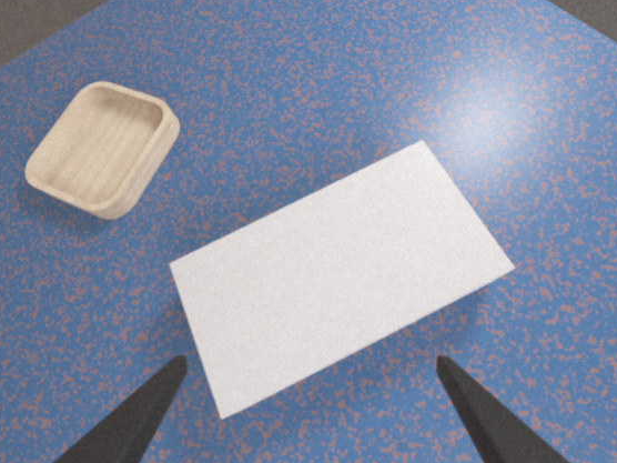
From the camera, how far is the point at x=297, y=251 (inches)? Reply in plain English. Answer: The camera is separated from the point at x=297, y=251 by 9.7 in.
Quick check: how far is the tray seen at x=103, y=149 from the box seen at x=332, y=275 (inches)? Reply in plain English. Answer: The segment joining the tray seen at x=103, y=149 and the box seen at x=332, y=275 has a length of 10.6 in.
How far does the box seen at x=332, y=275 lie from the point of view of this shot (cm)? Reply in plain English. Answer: In camera coordinates, the box seen at x=332, y=275 has a depth of 23.6 cm.
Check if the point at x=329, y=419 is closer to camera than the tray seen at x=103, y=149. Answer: Yes
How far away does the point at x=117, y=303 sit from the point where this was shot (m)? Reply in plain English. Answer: The camera sees the point at x=117, y=303 at a depth of 0.300 m.
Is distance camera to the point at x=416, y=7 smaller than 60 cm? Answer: Yes
